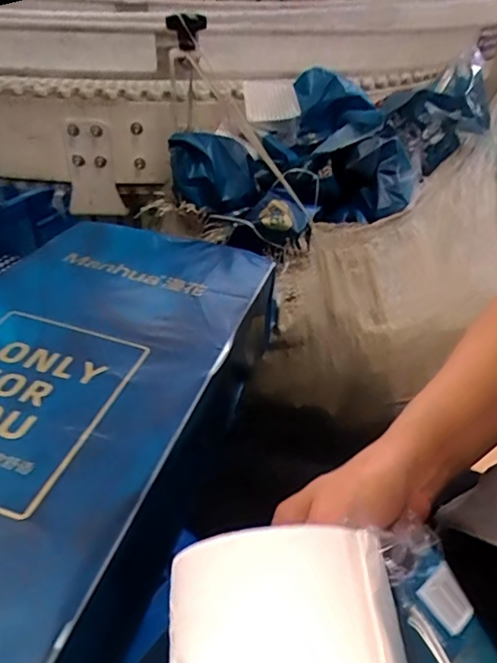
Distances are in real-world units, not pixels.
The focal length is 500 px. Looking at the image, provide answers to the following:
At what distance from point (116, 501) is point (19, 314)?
0.621 ft

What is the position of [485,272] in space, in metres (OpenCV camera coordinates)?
(0.309, -0.076, 0.656)

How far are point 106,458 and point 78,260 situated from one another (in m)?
0.224

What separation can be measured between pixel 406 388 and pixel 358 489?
37.3 cm

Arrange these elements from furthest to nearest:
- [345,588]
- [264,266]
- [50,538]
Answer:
1. [264,266]
2. [50,538]
3. [345,588]

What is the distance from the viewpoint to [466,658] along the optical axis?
19.9 centimetres

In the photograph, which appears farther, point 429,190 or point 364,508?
point 429,190

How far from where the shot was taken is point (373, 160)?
0.634 meters

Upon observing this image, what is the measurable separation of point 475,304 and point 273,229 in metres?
0.285

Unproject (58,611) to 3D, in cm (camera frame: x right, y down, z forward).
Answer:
(-8.9, 13.0, 23.1)

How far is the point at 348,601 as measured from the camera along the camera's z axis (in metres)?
0.220

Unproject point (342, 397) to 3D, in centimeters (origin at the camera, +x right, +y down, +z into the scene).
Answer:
(11.8, 8.3, 63.3)

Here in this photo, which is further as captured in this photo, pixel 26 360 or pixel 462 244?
pixel 462 244

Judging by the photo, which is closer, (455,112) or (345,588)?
(345,588)

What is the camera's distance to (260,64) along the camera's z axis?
1.978ft

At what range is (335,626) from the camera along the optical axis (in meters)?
0.213

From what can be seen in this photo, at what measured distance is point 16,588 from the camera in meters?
0.241

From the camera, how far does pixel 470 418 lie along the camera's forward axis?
1.047ft

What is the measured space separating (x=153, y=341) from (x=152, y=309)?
44 millimetres

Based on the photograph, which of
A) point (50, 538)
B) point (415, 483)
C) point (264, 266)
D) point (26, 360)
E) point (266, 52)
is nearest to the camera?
point (50, 538)

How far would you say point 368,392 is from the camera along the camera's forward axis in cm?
63.3

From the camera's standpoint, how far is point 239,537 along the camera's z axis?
23.1 centimetres

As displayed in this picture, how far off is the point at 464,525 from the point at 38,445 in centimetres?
27.3
